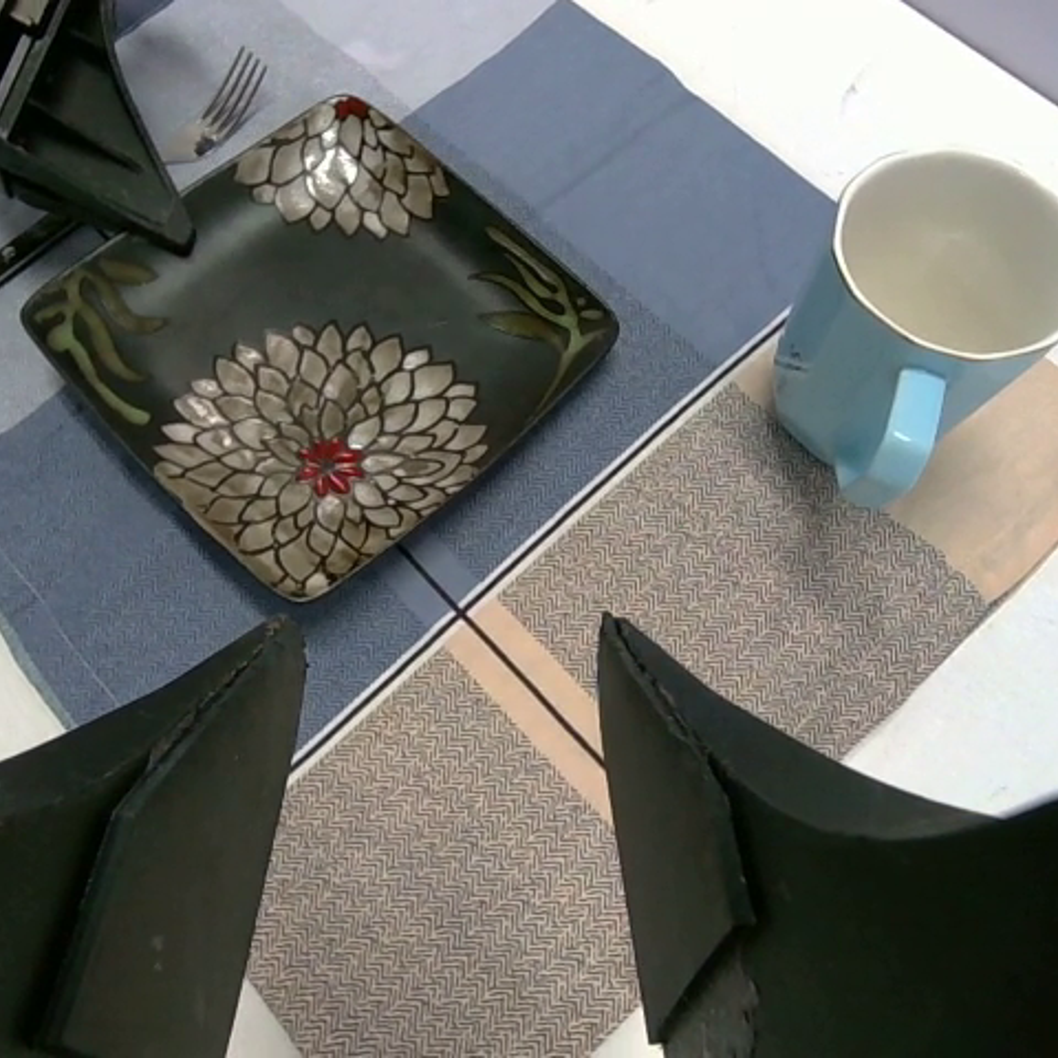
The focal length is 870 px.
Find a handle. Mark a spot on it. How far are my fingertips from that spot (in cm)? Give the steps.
Where the fingertips would meet: at (448, 638), depth ≈ 14.9 cm
Handle: at (904, 450), depth ≈ 26.9 cm
Ahead = object depth - fingertip depth = 26.9 - 14.9 = 12.0 cm
Right of the fingertips ≈ 13.7 cm
Down from the fingertips ≈ -4.5 cm
Straight-line distance = √(ahead² + right² + down²) = √(12.0² + 13.7² + (-4.5)²) = 18.8 cm
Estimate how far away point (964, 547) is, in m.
0.35
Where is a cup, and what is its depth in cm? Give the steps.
Pixel: (953, 276)
Edges: (835, 227), (998, 392)
Size in the image = √((998 - 835)² + (392 - 227)²) = 232 px
Real size ≈ 7.6 cm
Depth = focal length × real size / size in the image = 870 × 7.6 / 232 = 28.5 cm
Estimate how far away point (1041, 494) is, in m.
0.36
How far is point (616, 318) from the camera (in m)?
0.38
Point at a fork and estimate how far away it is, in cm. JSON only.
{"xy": [223, 120], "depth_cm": 44.2}
